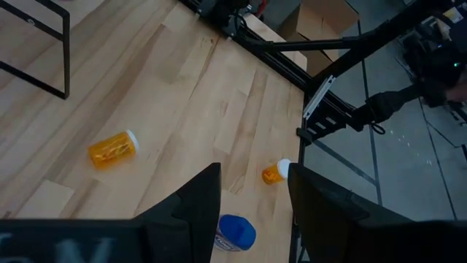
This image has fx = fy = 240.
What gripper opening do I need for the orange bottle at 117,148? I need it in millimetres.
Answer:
42 millimetres
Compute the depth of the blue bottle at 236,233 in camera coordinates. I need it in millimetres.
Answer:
373 millimetres
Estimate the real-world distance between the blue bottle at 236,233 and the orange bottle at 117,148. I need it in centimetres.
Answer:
23.2 centimetres
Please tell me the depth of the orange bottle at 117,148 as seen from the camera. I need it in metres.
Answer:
0.378 metres
